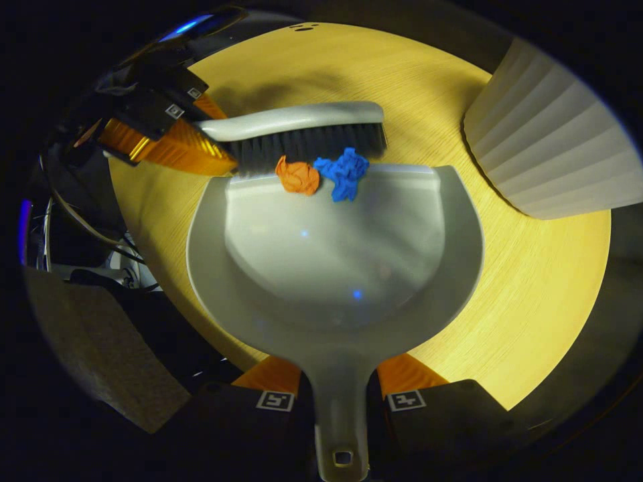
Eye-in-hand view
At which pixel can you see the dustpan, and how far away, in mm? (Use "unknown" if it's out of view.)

(337, 268), 163 millimeters

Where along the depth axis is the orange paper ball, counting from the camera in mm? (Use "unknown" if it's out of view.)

The picture puts the orange paper ball at a depth of 152 millimeters.

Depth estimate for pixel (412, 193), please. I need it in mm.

The range from the camera to pixel (412, 193) is 163 millimeters.

